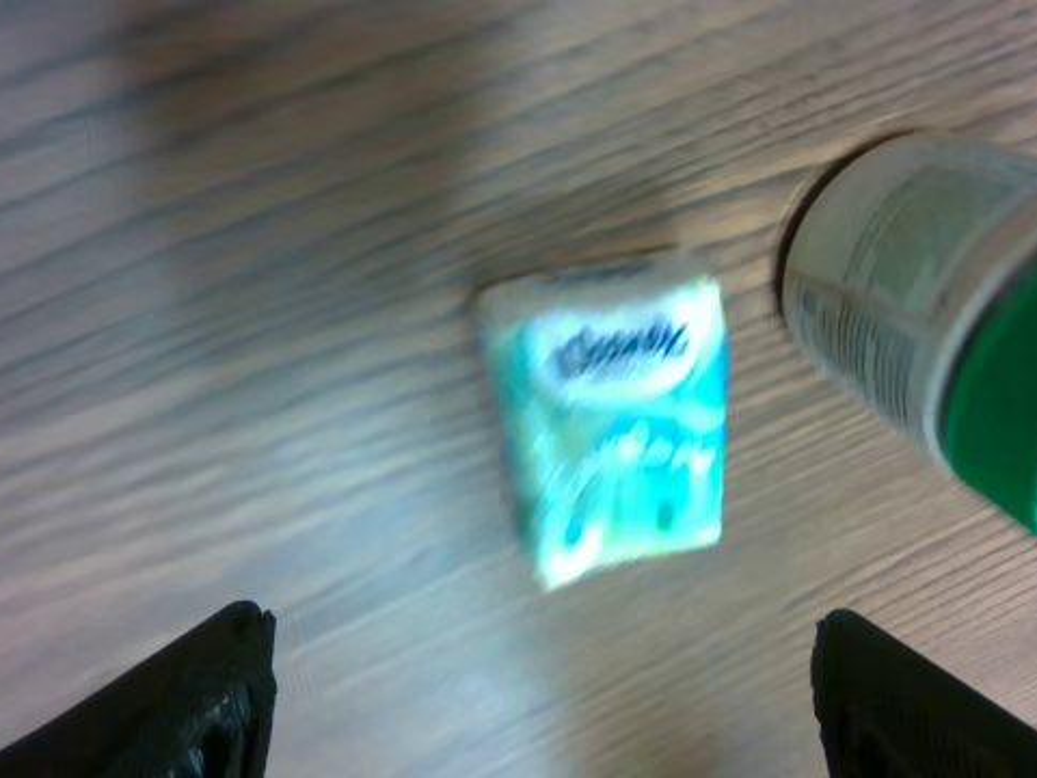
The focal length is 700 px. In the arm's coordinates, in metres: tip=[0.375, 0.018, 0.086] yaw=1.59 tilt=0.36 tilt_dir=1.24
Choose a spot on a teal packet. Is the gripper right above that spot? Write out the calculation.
Teal packet: pixel (603, 333)
Spot straight below the gripper: (442, 352)
Offset right in the picture ≈ 0.029 m
Offset up in the picture ≈ 0.013 m
Picture right, in the arm's axes = (cos(yaw), sin(yaw)) = (cos(1.59), sin(1.59)) = (-0.019, 1.000)
Picture up, in the arm's axes = (-sin(yaw), cos(yaw)) = (-1.000, -0.019)
Move = offset right · picture right + offset up · picture up = 0.029 · (-0.019, 1.000) + 0.013 · (-1.000, -0.019) = (-0.014, 0.029) m
New position = tip + move = (0.375, 0.018) + (-0.014, 0.029) = (0.361, 0.047) m
Length of the move = √((-0.014)² + 0.029²) = 0.032 m
Lined up (within 0.02 m)? 0.032 ≥ 0.02, so no
